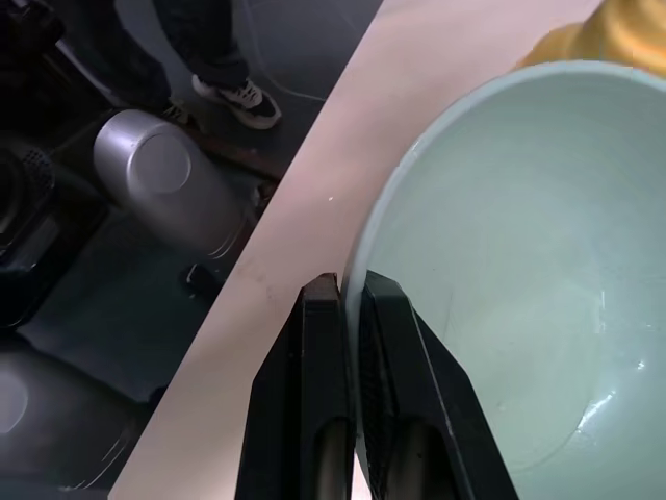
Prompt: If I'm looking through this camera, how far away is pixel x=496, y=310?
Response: Approximately 13.2 centimeters.

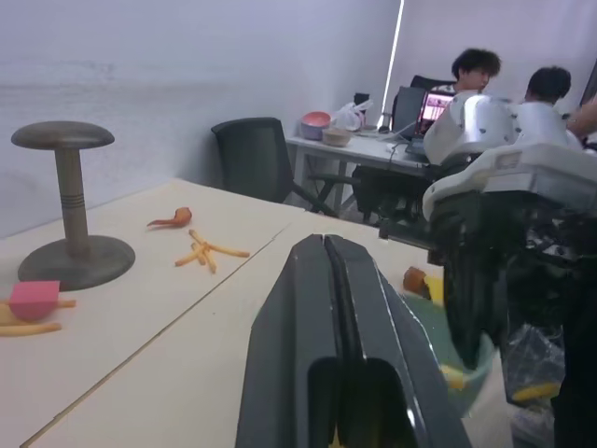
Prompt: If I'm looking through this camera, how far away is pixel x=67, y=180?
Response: Approximately 44.9 centimeters.

